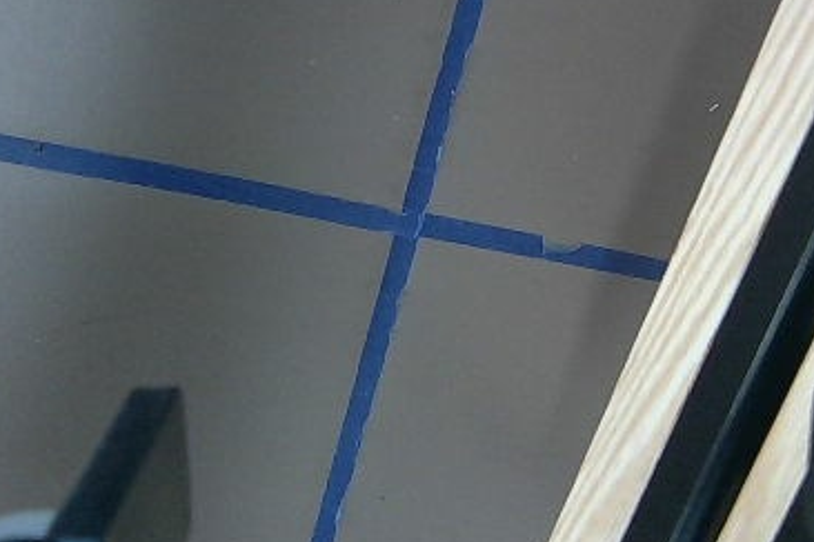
If the end effector should aim straight at the bar at (x=803, y=298), what in-plane move is needed in centimeters? Count left and up as positive.
[-3.6, 2.7]
So how far away from us is the bar at (x=803, y=298) in this picture in centimeters?
12.8
